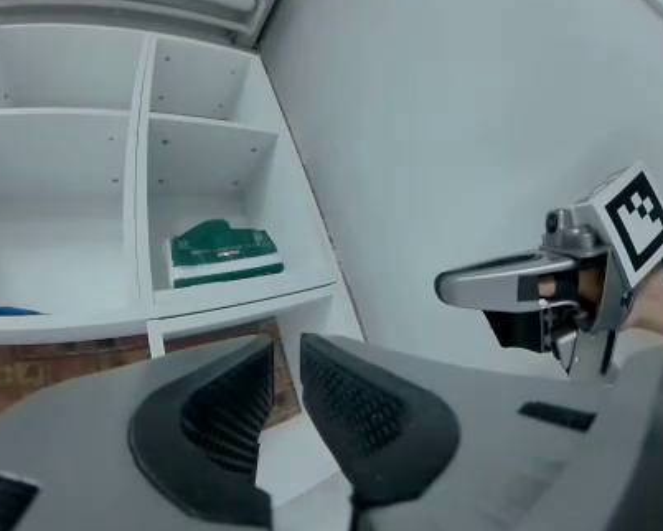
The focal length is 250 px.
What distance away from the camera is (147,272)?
244 mm

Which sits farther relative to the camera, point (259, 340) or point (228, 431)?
point (259, 340)

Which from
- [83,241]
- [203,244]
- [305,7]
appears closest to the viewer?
[203,244]

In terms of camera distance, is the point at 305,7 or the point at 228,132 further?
the point at 305,7

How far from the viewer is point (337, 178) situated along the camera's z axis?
0.828m

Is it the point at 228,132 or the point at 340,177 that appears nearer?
the point at 228,132

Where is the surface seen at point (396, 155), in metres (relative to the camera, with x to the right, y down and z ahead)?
(0.190, -0.299, 0.651)

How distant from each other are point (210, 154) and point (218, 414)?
0.497 m

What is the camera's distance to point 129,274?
23.2 centimetres

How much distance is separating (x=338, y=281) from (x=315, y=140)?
67.7 cm

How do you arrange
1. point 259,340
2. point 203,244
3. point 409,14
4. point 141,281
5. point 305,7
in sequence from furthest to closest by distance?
1. point 305,7
2. point 409,14
3. point 203,244
4. point 141,281
5. point 259,340

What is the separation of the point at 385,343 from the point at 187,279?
2.155ft

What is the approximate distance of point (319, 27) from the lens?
0.725 m

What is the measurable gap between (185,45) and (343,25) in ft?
1.936

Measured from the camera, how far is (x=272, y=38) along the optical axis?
0.955 m

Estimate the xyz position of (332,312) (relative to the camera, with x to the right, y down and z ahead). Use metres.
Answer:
(0.002, 0.078, 0.420)

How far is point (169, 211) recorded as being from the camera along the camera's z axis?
492mm

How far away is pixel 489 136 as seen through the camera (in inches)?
18.42

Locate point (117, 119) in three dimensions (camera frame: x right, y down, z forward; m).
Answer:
(-0.339, -0.223, 0.263)

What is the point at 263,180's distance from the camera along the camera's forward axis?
52.6 centimetres

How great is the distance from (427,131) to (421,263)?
34.1cm

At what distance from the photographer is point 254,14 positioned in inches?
29.76

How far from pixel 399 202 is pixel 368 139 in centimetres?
22.4
